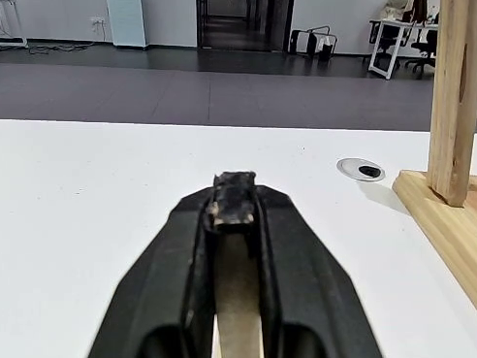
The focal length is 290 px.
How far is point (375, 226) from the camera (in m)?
0.281
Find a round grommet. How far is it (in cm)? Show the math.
Position in the image: (358, 169)
Edges: (336, 165), (384, 174)
Size in the image = √((384 − 336)² + (174 − 165)²) = 49 px
Actual size ≈ 6.0 cm
Distance = focal length × actual size ÷ size in the image = 290 × 6.0 ÷ 49 = 35.5 cm
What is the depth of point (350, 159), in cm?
40.3
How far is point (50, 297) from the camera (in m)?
0.194
